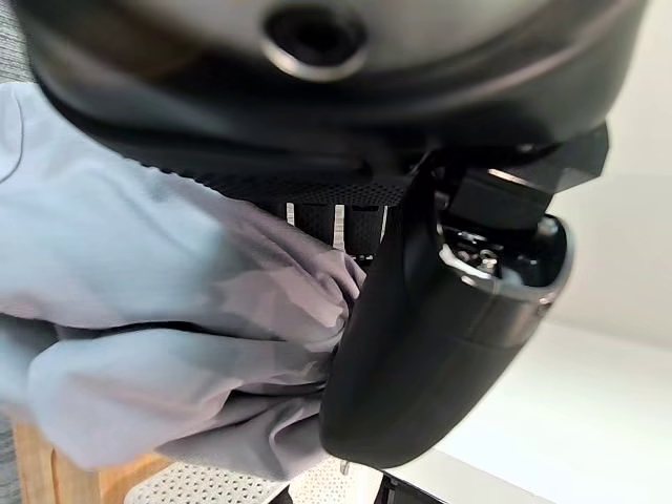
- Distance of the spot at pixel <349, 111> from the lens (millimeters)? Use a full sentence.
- The z-distance from the camera to the spot at pixel <349, 111> is 51 mm.
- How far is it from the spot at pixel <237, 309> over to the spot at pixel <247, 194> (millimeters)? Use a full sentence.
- The segment joining the spot at pixel <237, 309> and the spot at pixel <247, 194> has a length of 35 mm.
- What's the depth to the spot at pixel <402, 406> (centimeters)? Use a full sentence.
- The z-distance from the camera to the spot at pixel <402, 406> is 7.7 cm.
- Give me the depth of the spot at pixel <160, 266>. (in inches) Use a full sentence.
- From the viewpoint of this photo, the spot at pixel <160, 266> is 3.7 in away.
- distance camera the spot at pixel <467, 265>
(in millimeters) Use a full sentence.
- The spot at pixel <467, 265> appears at a camera distance of 61 mm.
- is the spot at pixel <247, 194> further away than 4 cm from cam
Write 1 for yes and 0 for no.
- 1
